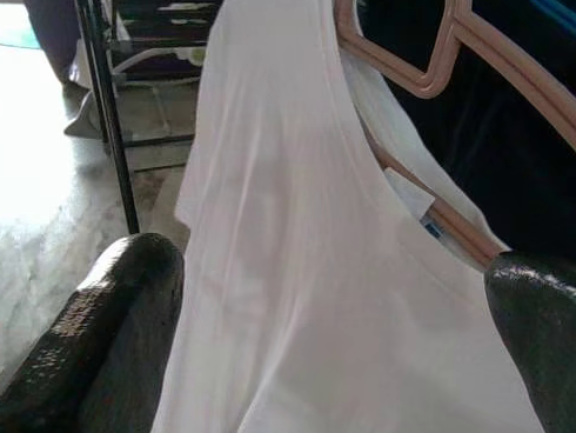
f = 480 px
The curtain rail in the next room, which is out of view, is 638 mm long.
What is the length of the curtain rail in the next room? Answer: The curtain rail in the next room is 638 mm long.
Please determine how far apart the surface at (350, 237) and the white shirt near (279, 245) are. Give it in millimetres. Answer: 67
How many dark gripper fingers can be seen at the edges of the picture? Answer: Two.
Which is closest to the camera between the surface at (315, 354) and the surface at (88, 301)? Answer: surface at (88, 301)
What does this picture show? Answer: A white sleeveless garment hangs on a pinkish-brown hanger between two dark gripper fingers, with a black metal rack and a shiny grey floor behind it.
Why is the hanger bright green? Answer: It isn't green; it's pinkish-brown.
